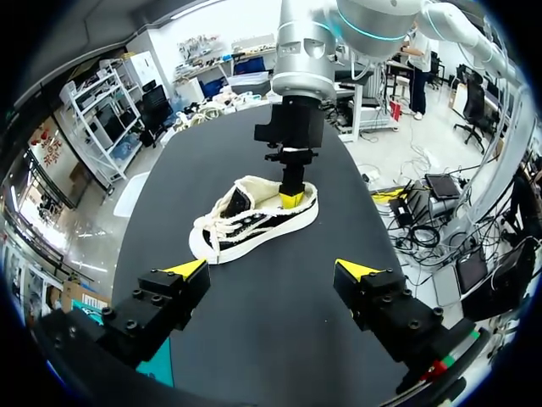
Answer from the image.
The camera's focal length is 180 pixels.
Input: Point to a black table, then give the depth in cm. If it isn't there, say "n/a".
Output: <279, 338>, 22.0 centimeters
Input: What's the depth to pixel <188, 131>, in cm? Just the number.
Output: 73.4
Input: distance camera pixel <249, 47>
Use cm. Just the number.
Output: 303.8
